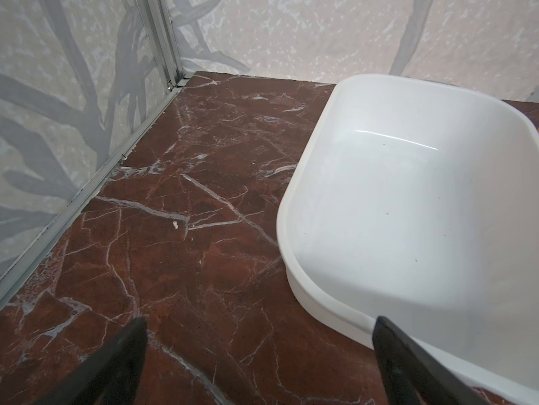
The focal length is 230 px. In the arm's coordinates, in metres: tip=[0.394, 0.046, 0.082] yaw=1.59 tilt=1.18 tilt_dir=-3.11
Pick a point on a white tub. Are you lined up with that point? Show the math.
White tub: at (430, 230)
Spot straight below the gripper: (260, 362)
Error right in the picture ≈ 0.151 m
Error up in the picture ≈ 0.089 m
Picture right, in the arm's axes = (cos(yaw), sin(yaw)) = (cos(1.59), sin(1.59)) = (-0.019, 1.000)
Picture up, in the arm's axes = (-sin(yaw), cos(yaw)) = (-1.000, -0.019)
Move = error right · picture right + error up · picture up = 0.151 · (-0.019, 1.000) + 0.089 · (-1.000, -0.019) = (-0.092, 0.149) m
Target = tip + move = (0.394, 0.046) + (-0.092, 0.149) = (0.302, 0.195) m
Length of the move = √((-0.092)² + 0.149²) = 0.175 m
Lined up (within 0.02 m)? 0.175 ≥ 0.02, so no
